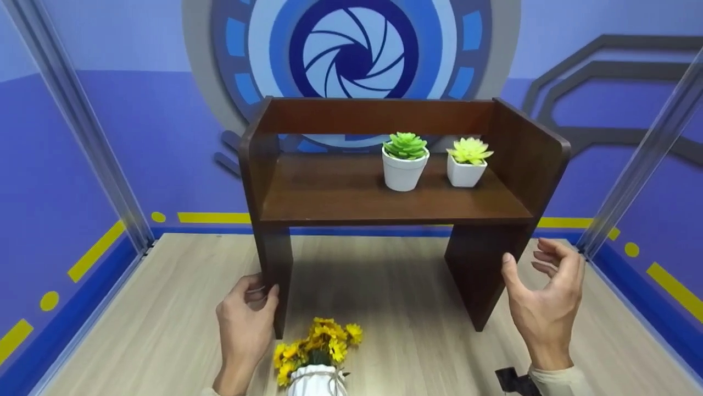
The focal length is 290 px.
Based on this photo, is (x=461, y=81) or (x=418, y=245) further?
(x=418, y=245)

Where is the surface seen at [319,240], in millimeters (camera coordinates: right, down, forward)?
(-76, 130, 785)

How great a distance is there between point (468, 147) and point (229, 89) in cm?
46.2

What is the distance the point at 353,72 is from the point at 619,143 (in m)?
0.621

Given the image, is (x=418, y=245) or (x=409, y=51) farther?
(x=418, y=245)

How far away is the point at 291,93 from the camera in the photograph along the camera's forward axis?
586 millimetres

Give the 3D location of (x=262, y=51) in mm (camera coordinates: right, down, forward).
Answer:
(-158, -262, 540)

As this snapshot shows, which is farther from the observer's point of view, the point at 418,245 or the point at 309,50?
the point at 418,245

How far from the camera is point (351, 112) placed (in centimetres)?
61.1

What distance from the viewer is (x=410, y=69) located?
1.849ft

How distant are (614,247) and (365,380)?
0.721m

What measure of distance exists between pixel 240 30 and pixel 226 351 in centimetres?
51.7

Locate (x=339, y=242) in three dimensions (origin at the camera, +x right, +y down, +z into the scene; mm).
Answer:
(-22, 132, 779)

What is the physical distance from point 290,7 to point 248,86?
165 mm

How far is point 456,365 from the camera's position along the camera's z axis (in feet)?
1.720

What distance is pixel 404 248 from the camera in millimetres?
760

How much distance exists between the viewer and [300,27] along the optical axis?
1.695ft

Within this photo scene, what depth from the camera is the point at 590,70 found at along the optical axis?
56.2 cm

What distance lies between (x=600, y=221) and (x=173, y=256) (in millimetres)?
1084

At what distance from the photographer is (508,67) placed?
56.3cm

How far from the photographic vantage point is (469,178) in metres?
0.453
